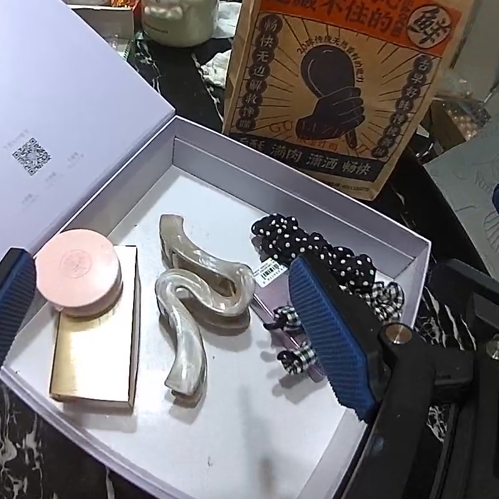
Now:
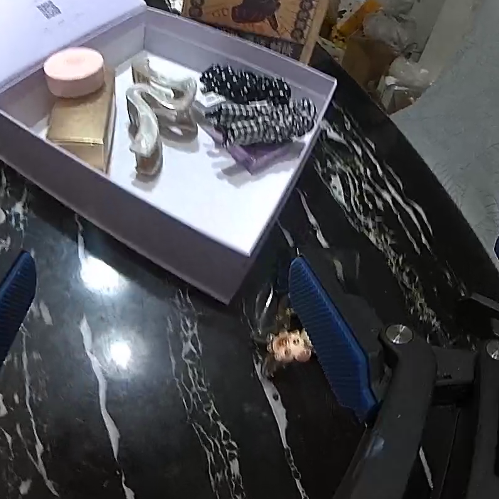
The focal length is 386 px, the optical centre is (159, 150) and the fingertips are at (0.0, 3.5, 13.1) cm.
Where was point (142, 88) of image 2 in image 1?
[177, 280]
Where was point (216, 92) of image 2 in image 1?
[275, 261]
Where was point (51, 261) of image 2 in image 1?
out of view
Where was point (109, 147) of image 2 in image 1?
[135, 367]
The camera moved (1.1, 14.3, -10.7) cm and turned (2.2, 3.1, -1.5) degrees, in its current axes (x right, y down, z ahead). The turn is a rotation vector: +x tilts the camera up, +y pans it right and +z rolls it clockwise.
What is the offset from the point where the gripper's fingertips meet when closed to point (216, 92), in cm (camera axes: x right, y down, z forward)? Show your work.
Same point in image 1: (275, 261)
Lens distortion: small
With the camera's turn undone = (275, 261) rotated by (-2.2, -3.1, 1.5) degrees = (251, 278)
Disparity in y = 278 - 92 = 186 px
Pixels from centre = 278 - 150 = 128 px
Depth = (focal length × move down - pixels from centre × move ahead) / disparity = (386 × 14.3 - 128 × (-10.7)) / 186 = (5519.8 - (-1369.6)) / 186 = 6889.4 / 186 = 37.0 cm
Right of the camera = (x - centre x) × depth / focal length = (216 - 159) × 37.0 / 386 = 5.5 cm
Down from the camera = (y - centre y) × depth / focal length = (92 - 150) × 37.0 / 386 = -5.6 cm
From the fingertips = (right, down, depth) - fingertips = (5.5, -5.6, 37.0) - (0.0, 3.5, 13.1) = (5.5, -9.1, 23.9) cm
Between the fingers? no
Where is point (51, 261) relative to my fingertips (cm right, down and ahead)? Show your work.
Same point in image 1: out of view, so can't triangulate
Estimated depth ≈ 24.7 cm
Right of the camera ≈ -7.3 cm
Down from the camera ≈ 7.5 cm
From the fingertips = (right, down, depth) - fingertips = (-7.3, 7.5, 24.7) - (0.0, 3.5, 13.1) = (-7.3, 4.0, 11.6) cm
Between the fingers? no
